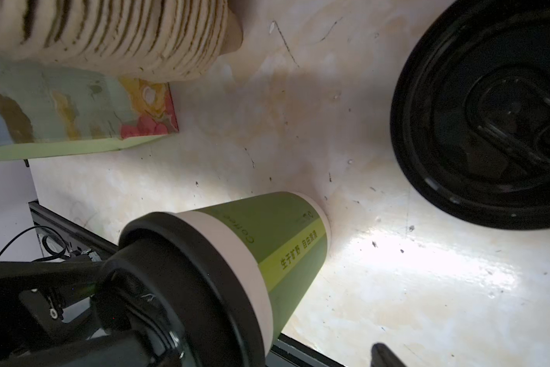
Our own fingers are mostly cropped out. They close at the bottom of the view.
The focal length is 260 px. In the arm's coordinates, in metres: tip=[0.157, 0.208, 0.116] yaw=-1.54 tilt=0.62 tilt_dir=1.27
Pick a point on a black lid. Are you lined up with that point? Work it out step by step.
Black lid: at (524, 123)
Where the gripper would land if it went straight down: (366, 253)
Offset right in the image ≈ 0.064 m
Offset up in the image ≈ 0.080 m
Image right, in the arm's axes = (cos(yaw), sin(yaw)) = (cos(-1.54), sin(-1.54)) = (0.031, -1.000)
Image up, in the arm's axes = (-sin(yaw), cos(yaw)) = (1.000, 0.031)
Move = offset right × image right + offset up × image up = 0.064 × (0.031, -1.000) + 0.080 × (1.000, 0.031) = (0.082, -0.062) m
New position = tip + move = (0.157, 0.208) + (0.082, -0.062) = (0.239, 0.146) m
Distance to move = √(0.082² + (-0.062)²) = 0.103 m
Lined up (within 0.02 m)? 0.103 ≥ 0.02, so no
